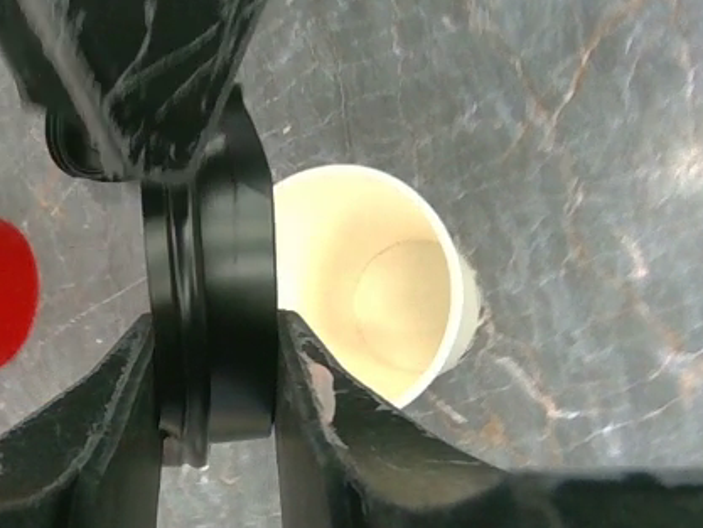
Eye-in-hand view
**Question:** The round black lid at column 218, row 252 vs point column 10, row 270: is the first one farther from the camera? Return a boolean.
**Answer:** False

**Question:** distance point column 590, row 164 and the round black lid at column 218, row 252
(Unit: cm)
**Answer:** My estimate is 24.8 cm.

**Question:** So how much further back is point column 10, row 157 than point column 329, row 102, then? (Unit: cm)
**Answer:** Point column 10, row 157 sits 8.1 cm further back.

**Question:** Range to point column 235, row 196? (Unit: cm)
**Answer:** I'd estimate 12.3 cm.

